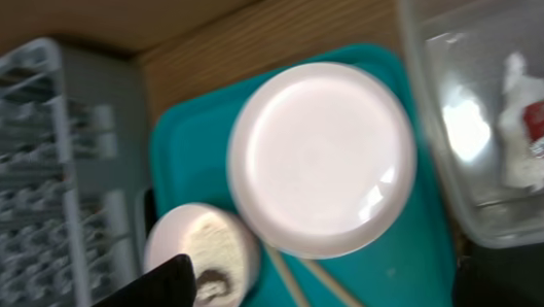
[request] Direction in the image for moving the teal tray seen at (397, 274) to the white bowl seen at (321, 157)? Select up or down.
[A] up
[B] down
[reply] A
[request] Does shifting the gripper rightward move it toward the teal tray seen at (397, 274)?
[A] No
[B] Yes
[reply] B
